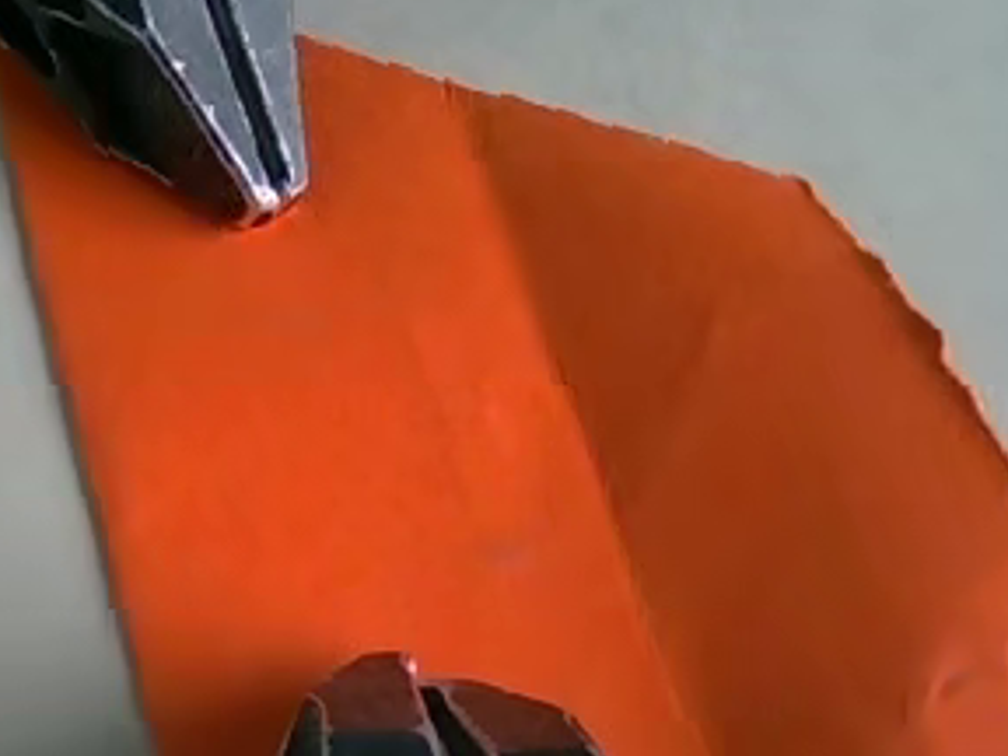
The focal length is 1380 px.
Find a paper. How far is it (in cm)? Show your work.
Pixel: (561, 414)
Edge pixels: (128, 627), (981, 416)
Size in pixels = sqrt((981 - 128)^2 + (627 - 416)^2) = 879 px
Physical size: about 8.0 cm
Depth = focal length * physical size / size in pixels = 1380 * 8.0 / 879 = 12.6 cm
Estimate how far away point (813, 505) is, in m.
0.118
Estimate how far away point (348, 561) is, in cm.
11.4
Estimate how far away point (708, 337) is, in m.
0.128
